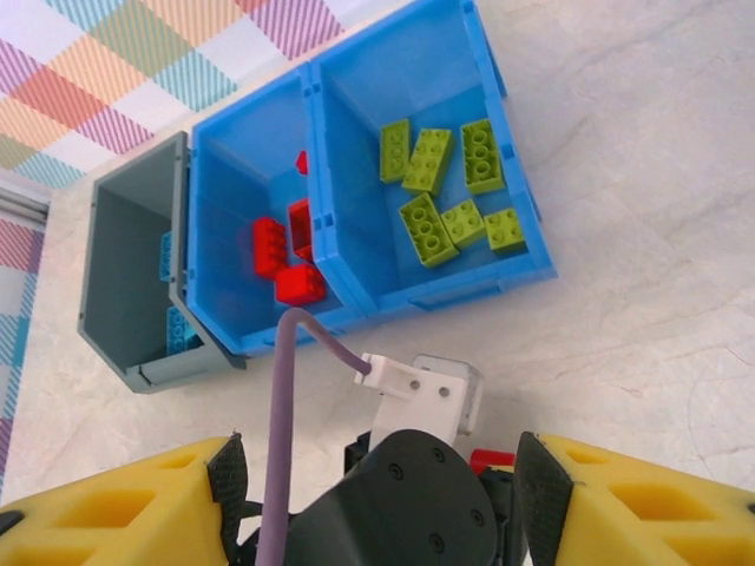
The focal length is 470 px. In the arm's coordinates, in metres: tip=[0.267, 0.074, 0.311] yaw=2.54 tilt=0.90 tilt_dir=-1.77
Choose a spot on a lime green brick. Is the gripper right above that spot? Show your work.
Lime green brick: pixel (433, 247)
Spot straight below the gripper: (559, 450)
Error right in the image ≈ -0.080 m
Error up in the image ≈ 0.175 m
Image right, in the arm's axes = (cos(yaw), sin(yaw)) = (cos(2.54), sin(2.54)) = (-0.824, 0.566)
Image up, in the arm's axes = (-sin(yaw), cos(yaw)) = (-0.566, -0.824)
Move = error right × image right + error up × image up = -0.080 × (-0.824, 0.566) + 0.175 × (-0.566, -0.824) = (-0.033, -0.189) m
Target = tip + move = (0.267, 0.074) + (-0.033, -0.189) = (0.234, -0.115) m
Length of the move = √((-0.033)² + (-0.189)²) = 0.192 m
Lined up (within 0.02 m)? 0.192 ≥ 0.02, so no
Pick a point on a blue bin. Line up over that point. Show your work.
Blue bin: pixel (420, 65)
Spot straight below the gripper: (559, 450)
Error right in the image ≈ -0.066 m
Error up in the image ≈ 0.338 m
Image right, in the arm's axes = (cos(yaw), sin(yaw)) = (cos(2.54), sin(2.54)) = (-0.824, 0.566)
Image up, in the arm's axes = (-sin(yaw), cos(yaw)) = (-0.566, -0.824)
Move = error right × image right + error up × image up = -0.066 × (-0.824, 0.566) + 0.338 × (-0.566, -0.824) = (-0.137, -0.316) m
Target = tip + move = (0.267, 0.074) + (-0.137, -0.316) = (0.130, -0.242) m
Length of the move = √((-0.137)² + (-0.316)²) = 0.344 m
Lined up before moving (within 0.02 m)? 0.344 ≥ 0.02, so no
